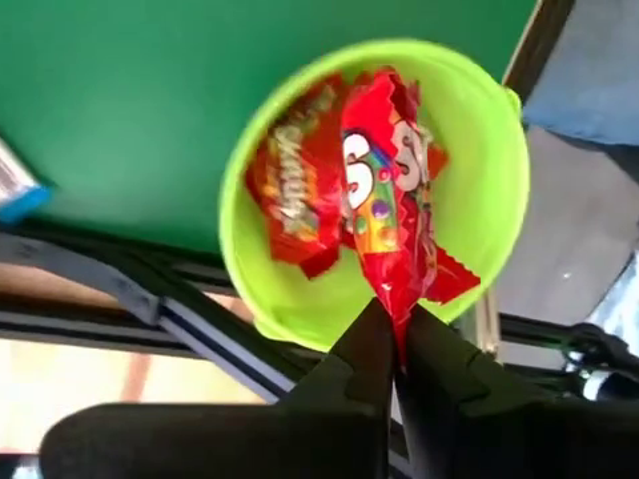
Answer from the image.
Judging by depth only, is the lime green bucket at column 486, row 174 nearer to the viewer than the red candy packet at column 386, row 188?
Nope
